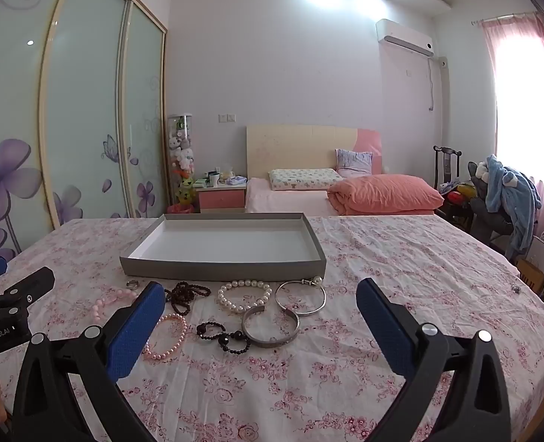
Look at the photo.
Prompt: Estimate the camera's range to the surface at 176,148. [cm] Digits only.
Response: 202.3

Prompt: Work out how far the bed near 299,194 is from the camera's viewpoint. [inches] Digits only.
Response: 73.3

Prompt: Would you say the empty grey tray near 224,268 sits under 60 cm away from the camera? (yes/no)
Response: yes

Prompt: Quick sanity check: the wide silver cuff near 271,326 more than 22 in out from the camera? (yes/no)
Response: no

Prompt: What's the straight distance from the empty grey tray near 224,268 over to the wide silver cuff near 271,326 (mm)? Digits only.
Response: 109

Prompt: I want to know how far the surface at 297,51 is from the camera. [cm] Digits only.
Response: 194.7

